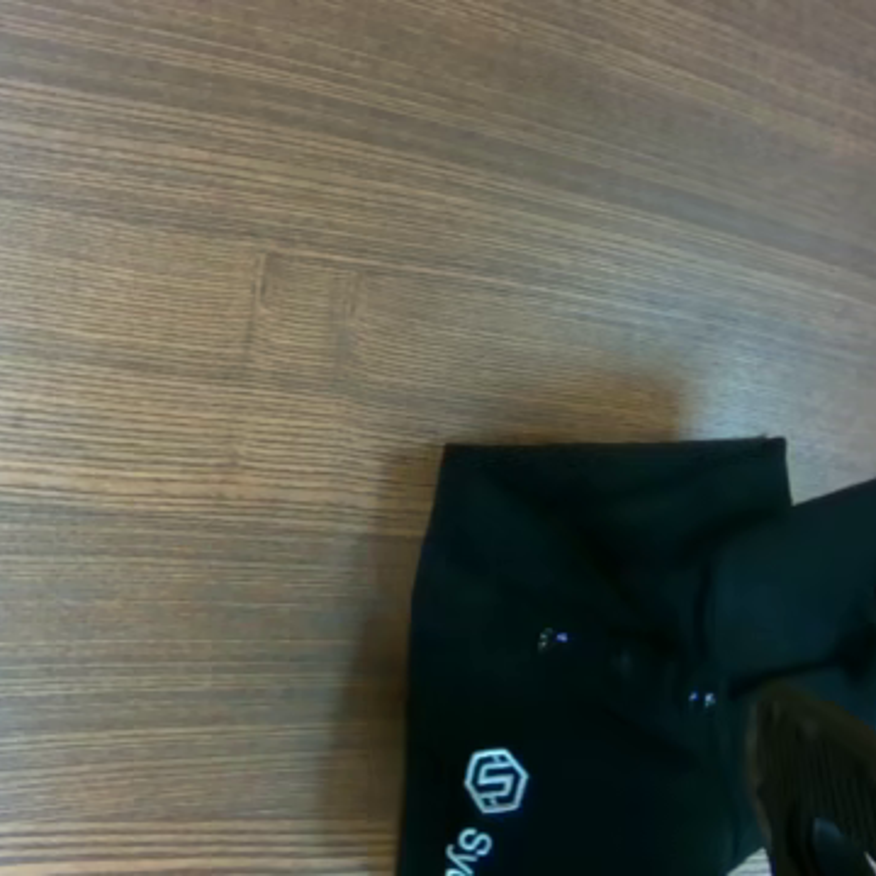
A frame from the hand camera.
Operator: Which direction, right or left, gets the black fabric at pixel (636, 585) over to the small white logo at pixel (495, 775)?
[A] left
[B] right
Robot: A
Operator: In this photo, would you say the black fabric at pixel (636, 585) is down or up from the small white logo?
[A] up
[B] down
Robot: A
